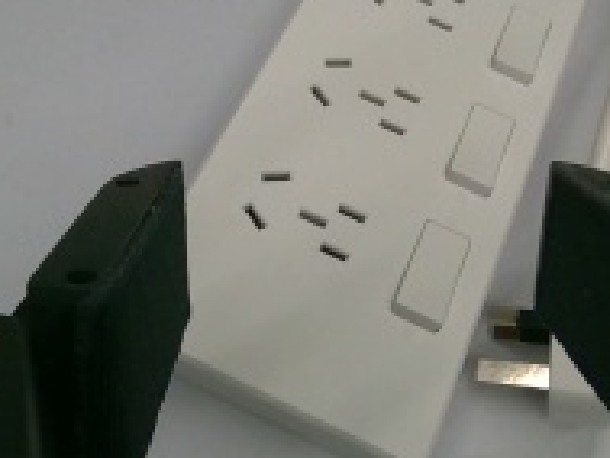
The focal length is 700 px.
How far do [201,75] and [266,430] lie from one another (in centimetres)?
11.6

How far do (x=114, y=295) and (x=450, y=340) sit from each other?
12.4 cm

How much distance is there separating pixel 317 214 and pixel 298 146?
21mm

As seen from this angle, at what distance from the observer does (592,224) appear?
9.3cm

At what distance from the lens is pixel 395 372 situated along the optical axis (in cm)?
17.8

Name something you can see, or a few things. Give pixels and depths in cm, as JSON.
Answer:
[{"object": "plug", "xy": [518, 369], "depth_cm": 19.8}]

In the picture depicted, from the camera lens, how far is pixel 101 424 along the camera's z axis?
3.00 inches

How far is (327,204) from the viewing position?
0.637ft

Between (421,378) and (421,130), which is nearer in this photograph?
(421,378)

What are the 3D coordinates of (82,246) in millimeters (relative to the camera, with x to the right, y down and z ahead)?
(-26, 2, 83)

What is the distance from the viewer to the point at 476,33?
222 millimetres

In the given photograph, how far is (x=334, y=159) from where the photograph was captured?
0.654 feet

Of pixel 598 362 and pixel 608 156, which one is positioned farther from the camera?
pixel 608 156

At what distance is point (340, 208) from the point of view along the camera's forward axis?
0.194 meters

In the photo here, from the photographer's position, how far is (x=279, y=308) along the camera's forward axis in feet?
0.597

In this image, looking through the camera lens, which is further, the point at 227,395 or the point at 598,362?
the point at 227,395

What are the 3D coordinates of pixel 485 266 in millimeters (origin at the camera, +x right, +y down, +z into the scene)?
(50, 10, 192)

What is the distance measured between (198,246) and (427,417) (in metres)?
0.073
